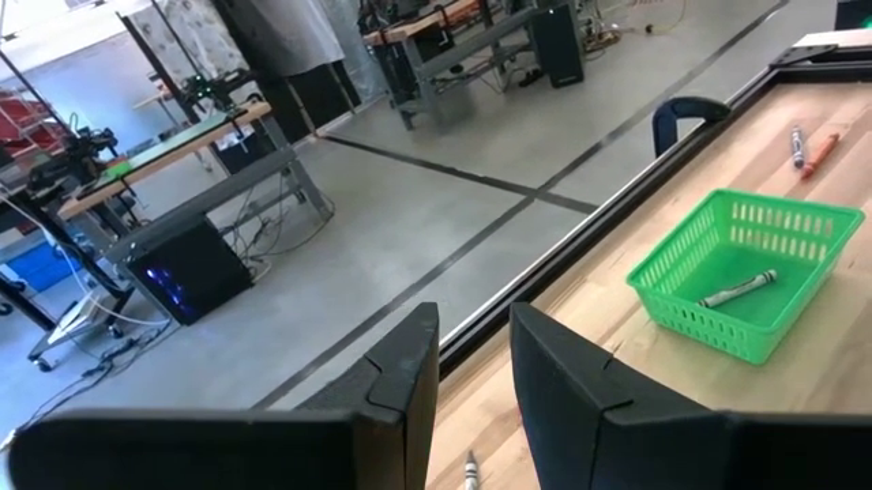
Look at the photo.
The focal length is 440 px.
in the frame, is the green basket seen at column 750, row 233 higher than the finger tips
yes
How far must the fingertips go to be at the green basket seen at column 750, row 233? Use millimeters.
414 millimeters
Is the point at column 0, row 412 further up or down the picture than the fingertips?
down
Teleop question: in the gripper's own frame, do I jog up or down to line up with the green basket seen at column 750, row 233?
down
